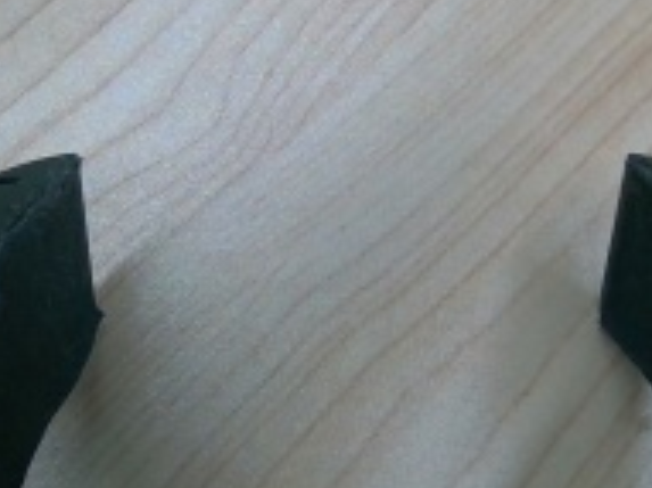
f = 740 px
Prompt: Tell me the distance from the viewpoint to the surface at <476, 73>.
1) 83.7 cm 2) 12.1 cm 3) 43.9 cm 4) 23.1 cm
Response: 2

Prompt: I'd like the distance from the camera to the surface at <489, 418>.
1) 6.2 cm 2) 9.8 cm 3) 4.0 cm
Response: 2

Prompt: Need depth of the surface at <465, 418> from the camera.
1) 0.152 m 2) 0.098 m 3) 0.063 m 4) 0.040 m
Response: 2

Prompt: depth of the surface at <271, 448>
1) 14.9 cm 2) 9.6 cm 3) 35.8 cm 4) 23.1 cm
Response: 2

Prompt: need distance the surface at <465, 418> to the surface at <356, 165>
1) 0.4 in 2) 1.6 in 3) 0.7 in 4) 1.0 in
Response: 2

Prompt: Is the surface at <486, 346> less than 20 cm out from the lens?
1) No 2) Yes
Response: 2

